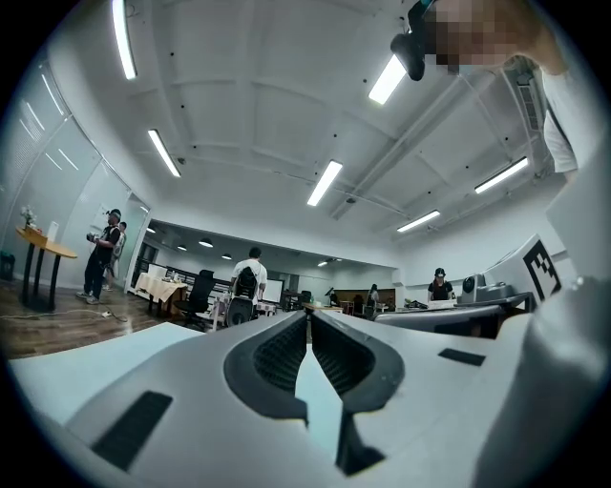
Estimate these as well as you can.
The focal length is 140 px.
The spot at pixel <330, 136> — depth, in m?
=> 2.281 m.
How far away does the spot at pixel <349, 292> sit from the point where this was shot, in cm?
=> 560.3 cm.
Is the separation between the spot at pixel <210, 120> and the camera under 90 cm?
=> No.
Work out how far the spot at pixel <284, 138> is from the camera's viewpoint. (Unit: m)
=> 2.469 m.
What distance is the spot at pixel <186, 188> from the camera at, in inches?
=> 132.3 in.
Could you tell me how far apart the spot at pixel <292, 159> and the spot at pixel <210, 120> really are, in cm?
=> 190.8 cm.
